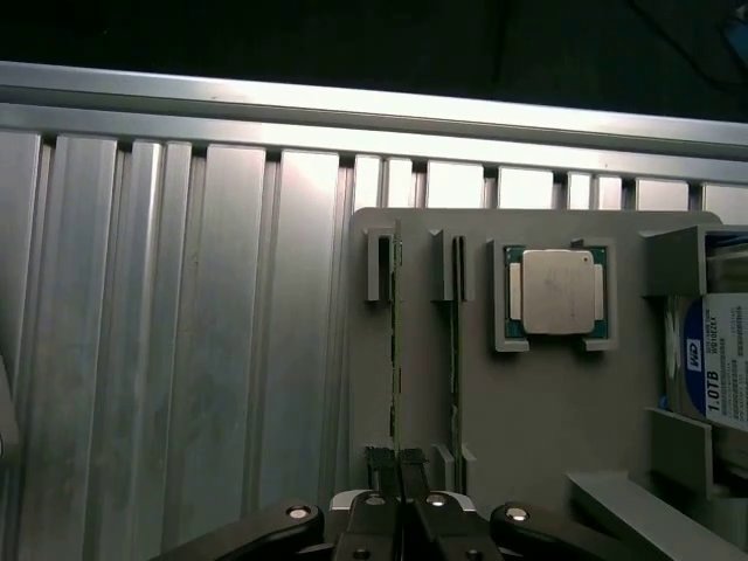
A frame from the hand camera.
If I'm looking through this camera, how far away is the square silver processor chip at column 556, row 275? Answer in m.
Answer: 0.232 m
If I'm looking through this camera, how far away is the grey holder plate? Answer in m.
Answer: 0.243 m
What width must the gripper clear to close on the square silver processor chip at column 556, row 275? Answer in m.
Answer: 0.038 m
